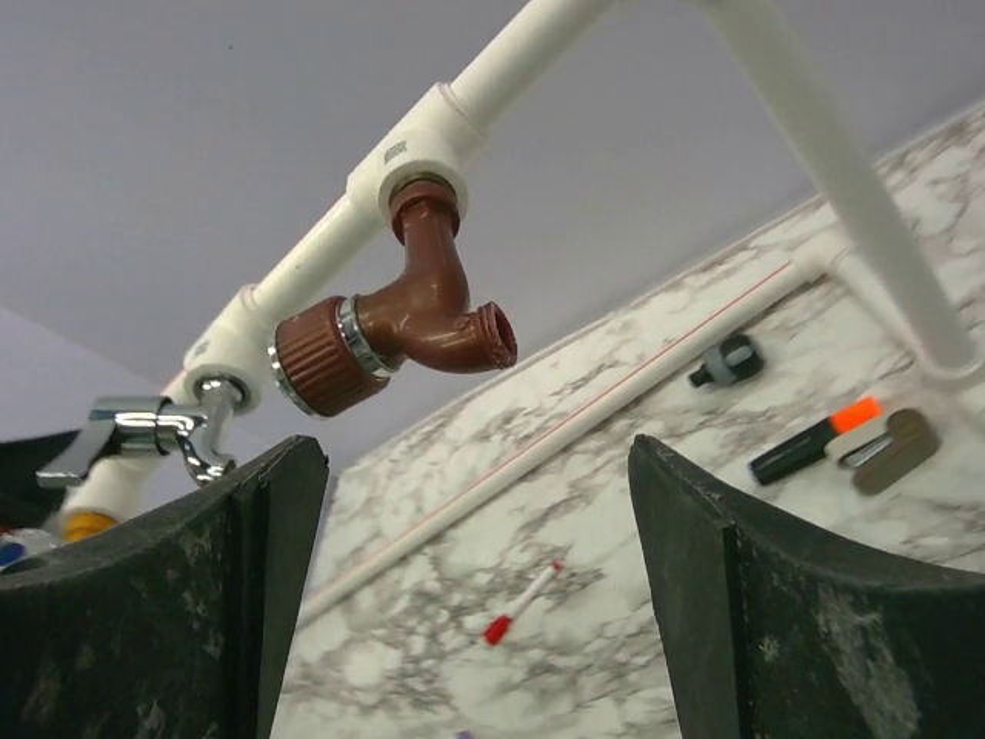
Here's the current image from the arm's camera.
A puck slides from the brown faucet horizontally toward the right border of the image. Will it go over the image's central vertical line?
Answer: Yes.
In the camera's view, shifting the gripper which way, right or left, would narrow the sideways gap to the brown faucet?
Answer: Left.
